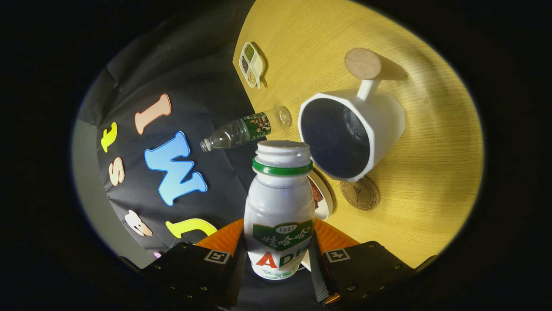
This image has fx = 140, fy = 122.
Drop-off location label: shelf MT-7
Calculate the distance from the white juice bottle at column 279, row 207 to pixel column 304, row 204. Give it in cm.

1.8 centimetres

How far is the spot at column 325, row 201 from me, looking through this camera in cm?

32.3 centimetres

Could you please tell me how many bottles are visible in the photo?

Two bottles

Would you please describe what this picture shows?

A gripper's jaws are around a white bottle with a green ring, with a white mug, a clear bottle and a brown coaster on a wooden surface, and colourful letter shapes on black material to the left.

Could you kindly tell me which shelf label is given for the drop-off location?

MT-7

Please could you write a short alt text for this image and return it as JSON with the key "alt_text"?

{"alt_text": "Fisheye view of a gripper at a white bottle, near a white mug and colourful letter shapes"}

